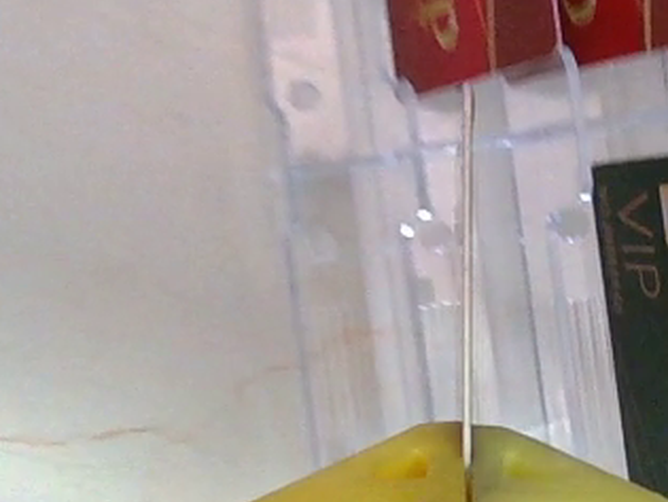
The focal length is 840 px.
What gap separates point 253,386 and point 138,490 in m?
0.036

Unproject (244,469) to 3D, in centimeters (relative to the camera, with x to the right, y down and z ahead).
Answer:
(-2.1, 5.2, 21.2)

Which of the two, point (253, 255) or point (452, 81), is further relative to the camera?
point (253, 255)

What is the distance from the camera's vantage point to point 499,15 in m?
0.149

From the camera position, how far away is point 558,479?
7.8cm

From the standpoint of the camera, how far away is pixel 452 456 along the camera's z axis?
0.084 metres

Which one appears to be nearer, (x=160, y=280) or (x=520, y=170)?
(x=520, y=170)

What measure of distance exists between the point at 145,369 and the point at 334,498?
140 millimetres

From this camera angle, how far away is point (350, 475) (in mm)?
81

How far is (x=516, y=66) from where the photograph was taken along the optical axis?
14.7cm

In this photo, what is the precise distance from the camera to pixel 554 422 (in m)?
0.208

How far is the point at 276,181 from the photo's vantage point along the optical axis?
0.207 meters

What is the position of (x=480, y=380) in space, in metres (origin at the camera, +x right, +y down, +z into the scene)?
(0.037, 0.032, 0.209)

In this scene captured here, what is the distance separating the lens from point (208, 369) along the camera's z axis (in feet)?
0.690

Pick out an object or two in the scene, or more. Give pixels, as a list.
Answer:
- clear plastic compartment tray (323,210)

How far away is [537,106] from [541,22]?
0.030m

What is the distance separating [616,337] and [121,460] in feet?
0.396

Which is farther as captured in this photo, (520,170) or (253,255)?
(253,255)
